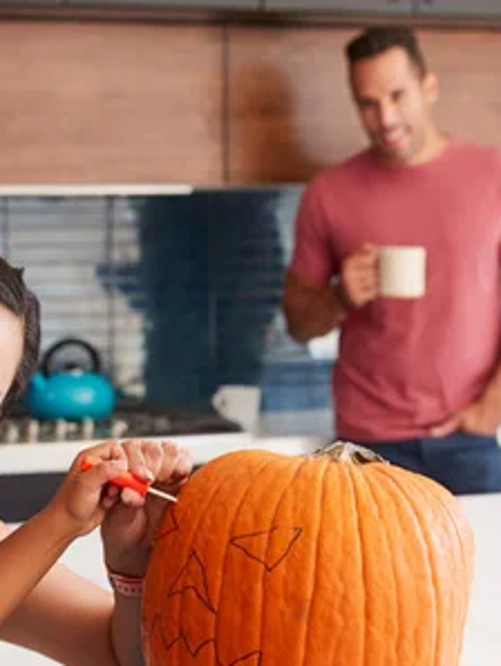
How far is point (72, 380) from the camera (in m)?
4.164
